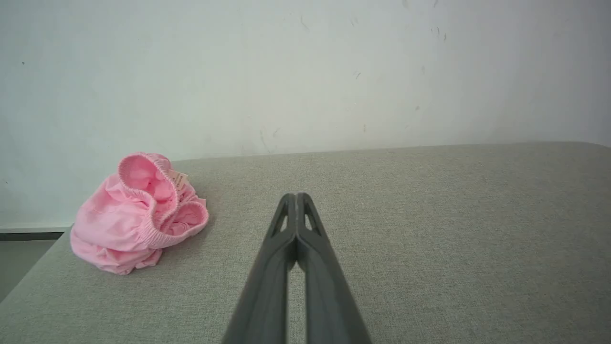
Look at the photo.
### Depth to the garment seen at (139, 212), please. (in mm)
The camera is 255 mm from the garment seen at (139, 212).

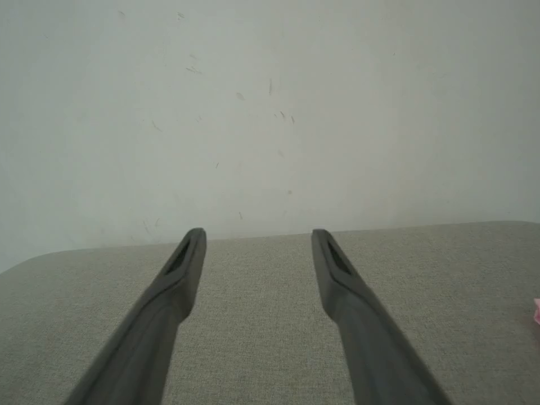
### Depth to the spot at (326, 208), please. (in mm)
The camera is 620 mm from the spot at (326, 208).

